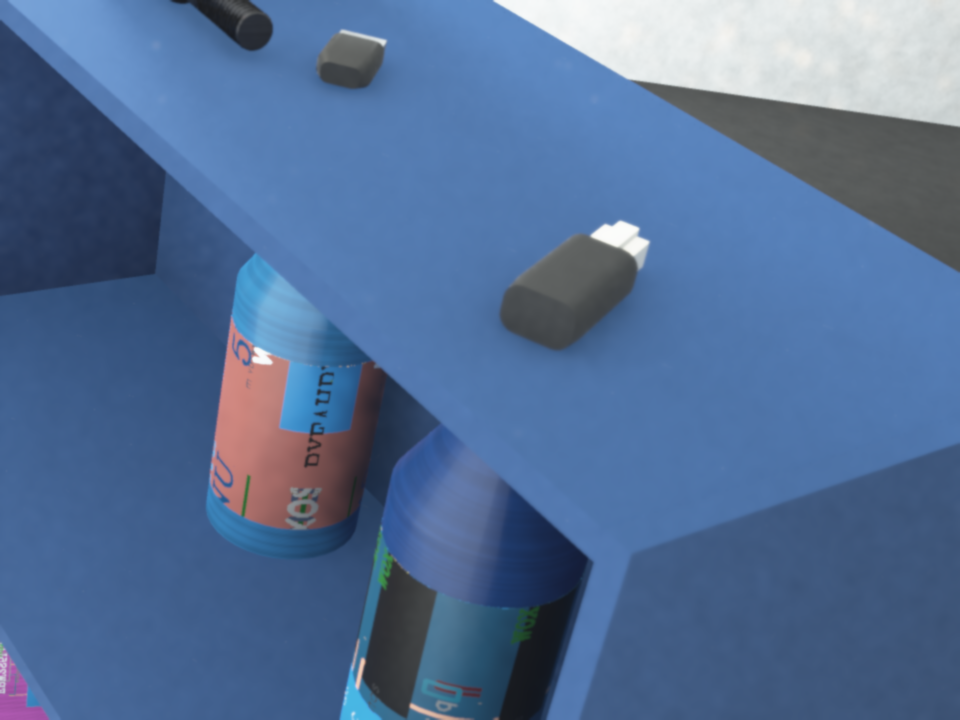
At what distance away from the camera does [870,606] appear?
1.091 ft

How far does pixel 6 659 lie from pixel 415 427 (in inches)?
8.97

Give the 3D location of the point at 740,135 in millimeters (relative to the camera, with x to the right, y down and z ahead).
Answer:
(643, -554, 3688)

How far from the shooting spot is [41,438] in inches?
24.69

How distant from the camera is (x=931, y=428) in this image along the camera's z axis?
32.0 cm

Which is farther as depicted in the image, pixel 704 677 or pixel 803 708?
pixel 803 708

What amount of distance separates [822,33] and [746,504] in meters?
3.833

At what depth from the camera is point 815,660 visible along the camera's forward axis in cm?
32.9

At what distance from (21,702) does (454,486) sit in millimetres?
353

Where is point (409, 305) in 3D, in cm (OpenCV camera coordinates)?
(-1.5, -1.2, 32.1)

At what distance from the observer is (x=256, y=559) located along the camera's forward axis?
58.7cm

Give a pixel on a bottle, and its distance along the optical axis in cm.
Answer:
(290, 424), 55.9 cm

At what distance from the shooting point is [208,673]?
52.8 centimetres

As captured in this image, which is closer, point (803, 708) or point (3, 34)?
point (803, 708)

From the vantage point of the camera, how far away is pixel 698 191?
0.412 metres

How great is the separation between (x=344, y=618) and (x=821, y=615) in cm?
28.1

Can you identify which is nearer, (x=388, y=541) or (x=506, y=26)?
(x=388, y=541)

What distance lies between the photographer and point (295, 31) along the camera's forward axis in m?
0.459
